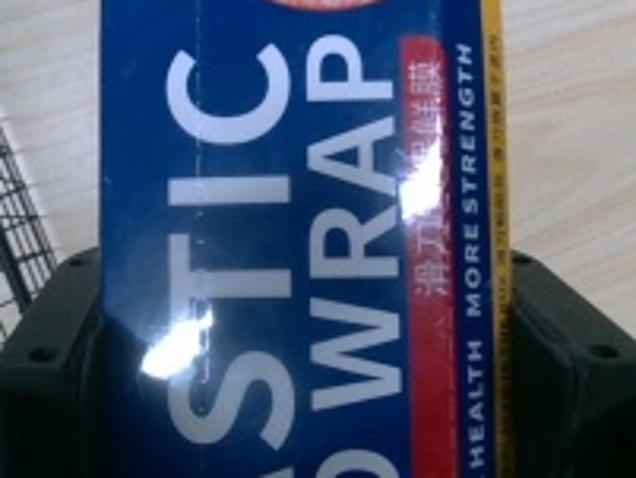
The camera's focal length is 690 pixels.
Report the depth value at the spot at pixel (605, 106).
292 mm

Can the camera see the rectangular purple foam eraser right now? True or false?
false

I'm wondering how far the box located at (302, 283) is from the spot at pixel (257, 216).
8 mm

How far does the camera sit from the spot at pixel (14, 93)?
241 mm

